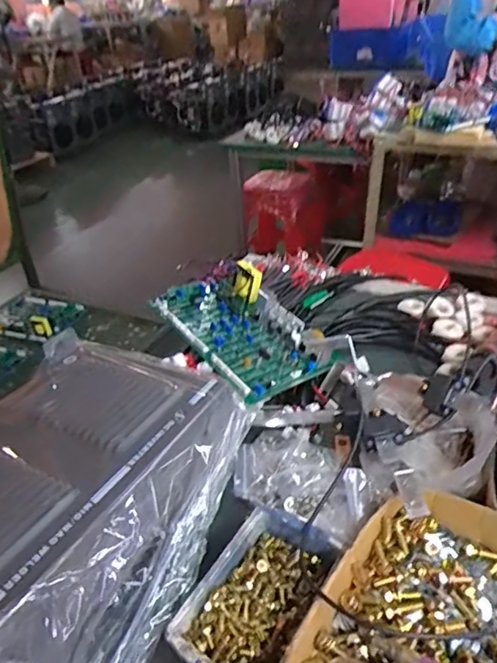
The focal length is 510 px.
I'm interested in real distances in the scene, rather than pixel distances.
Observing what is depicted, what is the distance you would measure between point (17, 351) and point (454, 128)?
1301mm

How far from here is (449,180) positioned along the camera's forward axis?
2.039m

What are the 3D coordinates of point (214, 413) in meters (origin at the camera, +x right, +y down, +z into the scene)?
(-0.031, 0.074, 0.462)

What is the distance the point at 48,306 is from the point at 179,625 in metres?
1.152

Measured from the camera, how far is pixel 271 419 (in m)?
0.565

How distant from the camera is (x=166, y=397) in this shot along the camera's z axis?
1.517 feet

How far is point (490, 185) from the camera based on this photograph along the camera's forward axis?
187.7cm

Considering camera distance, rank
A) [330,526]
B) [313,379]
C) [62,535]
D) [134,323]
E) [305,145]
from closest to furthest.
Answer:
[62,535], [330,526], [313,379], [134,323], [305,145]

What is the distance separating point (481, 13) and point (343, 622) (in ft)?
6.680

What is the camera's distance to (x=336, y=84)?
263.7 centimetres

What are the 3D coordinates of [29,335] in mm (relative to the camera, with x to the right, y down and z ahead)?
(-548, 10, 1270)

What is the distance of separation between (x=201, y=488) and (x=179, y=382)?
100 mm

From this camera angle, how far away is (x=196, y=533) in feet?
1.439

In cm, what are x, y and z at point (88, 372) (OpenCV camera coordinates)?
(-16.3, 4.2, 51.5)

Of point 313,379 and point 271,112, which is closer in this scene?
point 313,379

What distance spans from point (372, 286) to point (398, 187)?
1432 mm

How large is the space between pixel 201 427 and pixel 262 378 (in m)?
0.198

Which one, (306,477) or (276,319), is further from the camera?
(276,319)

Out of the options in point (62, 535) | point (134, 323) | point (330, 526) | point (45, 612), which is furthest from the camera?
point (134, 323)

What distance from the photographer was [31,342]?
1.280 metres

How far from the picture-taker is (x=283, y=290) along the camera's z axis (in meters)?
0.831

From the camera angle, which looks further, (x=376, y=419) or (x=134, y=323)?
(x=134, y=323)

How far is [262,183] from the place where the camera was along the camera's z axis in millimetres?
2115
